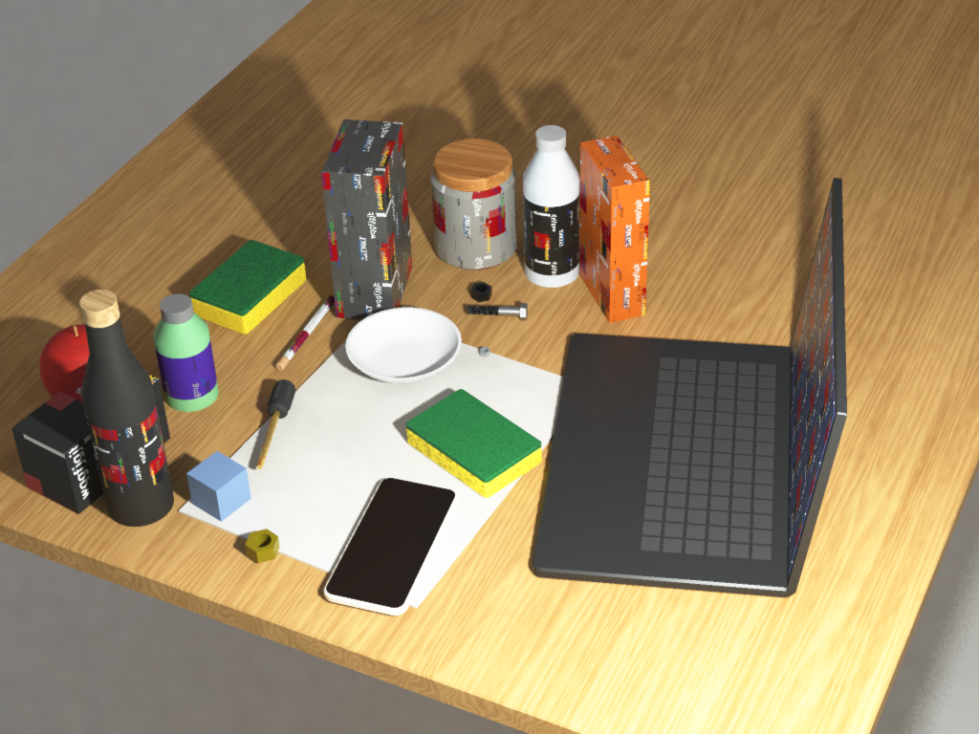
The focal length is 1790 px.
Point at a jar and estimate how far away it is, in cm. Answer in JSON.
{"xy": [474, 204], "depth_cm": 181.5}
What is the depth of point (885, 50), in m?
2.20
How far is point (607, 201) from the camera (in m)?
1.72
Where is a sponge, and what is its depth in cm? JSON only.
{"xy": [248, 286], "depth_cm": 181.4}
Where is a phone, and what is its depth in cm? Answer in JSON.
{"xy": [391, 546], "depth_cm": 154.9}
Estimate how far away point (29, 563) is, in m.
2.76
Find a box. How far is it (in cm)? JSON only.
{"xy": [614, 227], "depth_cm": 172.5}
